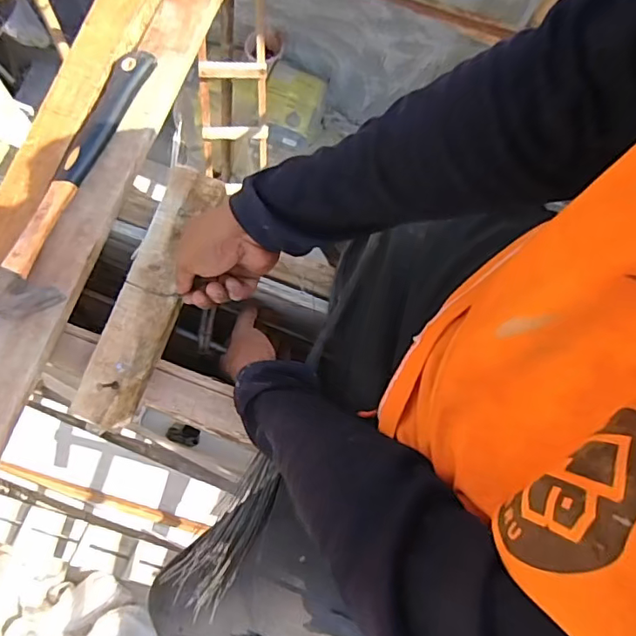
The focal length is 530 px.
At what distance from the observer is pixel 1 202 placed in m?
0.54

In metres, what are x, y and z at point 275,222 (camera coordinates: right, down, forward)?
(-0.039, -0.076, 0.443)

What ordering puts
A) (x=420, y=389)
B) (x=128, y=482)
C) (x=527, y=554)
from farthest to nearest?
(x=128, y=482)
(x=420, y=389)
(x=527, y=554)

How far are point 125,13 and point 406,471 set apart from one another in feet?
1.89

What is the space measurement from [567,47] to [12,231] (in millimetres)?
512

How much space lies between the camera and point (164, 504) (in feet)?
7.57

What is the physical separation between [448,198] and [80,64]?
442 mm

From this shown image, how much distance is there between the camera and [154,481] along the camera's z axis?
2343 millimetres

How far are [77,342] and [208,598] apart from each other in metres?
0.31

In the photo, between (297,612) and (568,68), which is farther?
(297,612)

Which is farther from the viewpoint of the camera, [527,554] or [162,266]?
[162,266]

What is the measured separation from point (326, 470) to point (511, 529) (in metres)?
0.15

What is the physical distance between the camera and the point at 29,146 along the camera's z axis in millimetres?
553

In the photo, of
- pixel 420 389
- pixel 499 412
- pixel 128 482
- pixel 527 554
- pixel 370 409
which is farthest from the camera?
pixel 128 482

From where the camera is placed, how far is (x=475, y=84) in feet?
1.22

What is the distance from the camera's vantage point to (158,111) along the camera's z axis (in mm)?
608

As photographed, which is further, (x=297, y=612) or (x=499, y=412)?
(x=297, y=612)

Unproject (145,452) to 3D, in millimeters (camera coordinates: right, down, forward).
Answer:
(-859, 668, 2487)

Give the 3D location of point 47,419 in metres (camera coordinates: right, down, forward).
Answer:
(-1.297, 0.487, 2.337)

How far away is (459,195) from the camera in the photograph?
1.350ft

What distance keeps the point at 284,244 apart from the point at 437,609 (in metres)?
0.30

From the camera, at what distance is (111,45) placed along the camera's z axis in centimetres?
58.8

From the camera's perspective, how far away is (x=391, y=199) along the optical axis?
1.390ft
